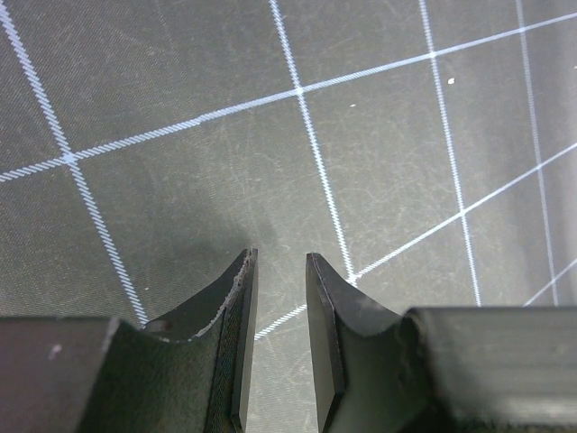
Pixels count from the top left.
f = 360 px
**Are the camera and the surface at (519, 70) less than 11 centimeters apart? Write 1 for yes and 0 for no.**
0

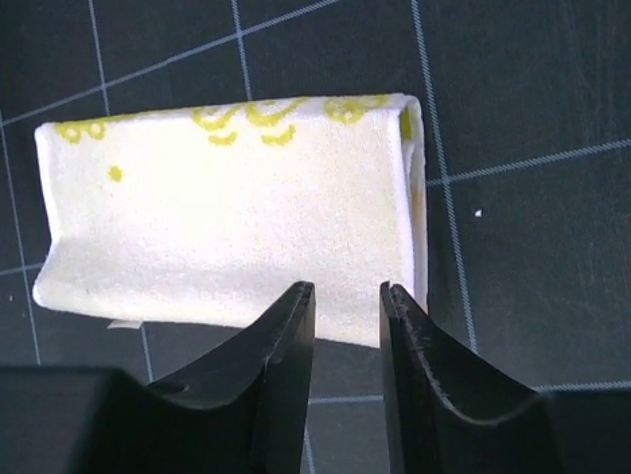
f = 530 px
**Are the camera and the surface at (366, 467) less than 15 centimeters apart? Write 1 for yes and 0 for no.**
0

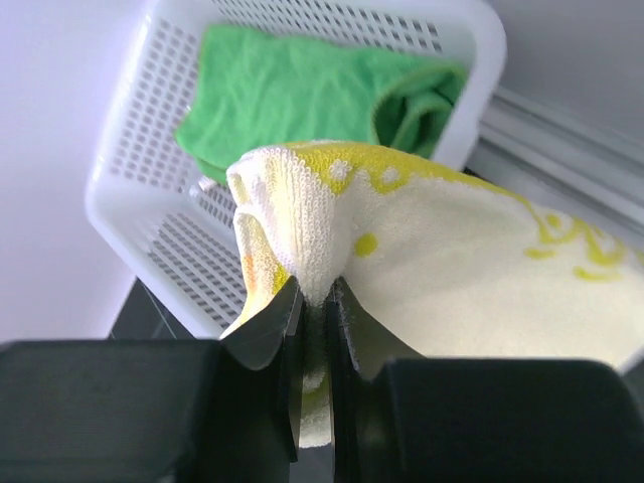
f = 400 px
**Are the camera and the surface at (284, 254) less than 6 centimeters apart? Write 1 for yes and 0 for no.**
0

